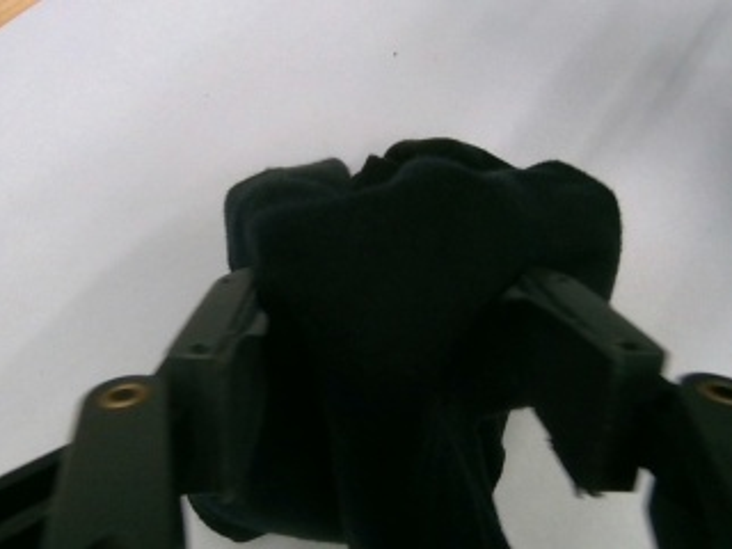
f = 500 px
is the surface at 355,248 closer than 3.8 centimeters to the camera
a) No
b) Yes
a) No
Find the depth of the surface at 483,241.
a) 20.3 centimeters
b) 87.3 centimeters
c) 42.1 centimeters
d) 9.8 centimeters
d) 9.8 centimeters
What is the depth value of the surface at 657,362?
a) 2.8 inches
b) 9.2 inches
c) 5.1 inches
a) 2.8 inches
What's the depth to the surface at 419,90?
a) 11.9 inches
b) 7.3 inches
a) 11.9 inches
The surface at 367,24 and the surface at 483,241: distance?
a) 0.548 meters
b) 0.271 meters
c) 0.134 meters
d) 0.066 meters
b) 0.271 meters
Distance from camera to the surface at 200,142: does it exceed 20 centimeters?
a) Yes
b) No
a) Yes
